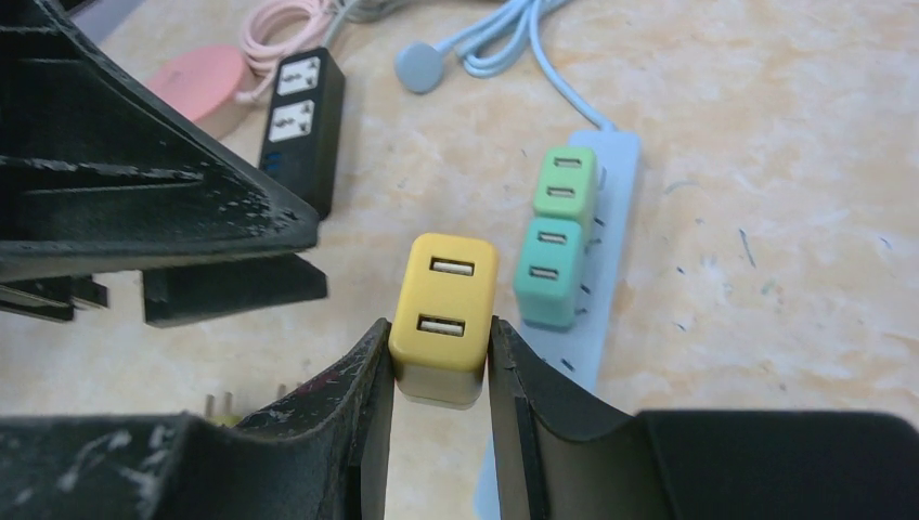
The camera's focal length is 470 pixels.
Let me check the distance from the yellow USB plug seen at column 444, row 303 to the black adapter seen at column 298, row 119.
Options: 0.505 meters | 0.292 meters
0.292 meters

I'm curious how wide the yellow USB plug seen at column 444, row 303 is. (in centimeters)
2.5 centimeters

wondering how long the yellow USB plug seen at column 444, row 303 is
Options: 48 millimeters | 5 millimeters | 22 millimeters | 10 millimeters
48 millimeters

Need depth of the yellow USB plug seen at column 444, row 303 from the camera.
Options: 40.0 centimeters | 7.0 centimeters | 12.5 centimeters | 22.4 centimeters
12.5 centimeters

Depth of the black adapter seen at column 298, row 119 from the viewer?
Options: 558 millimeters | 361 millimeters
361 millimeters

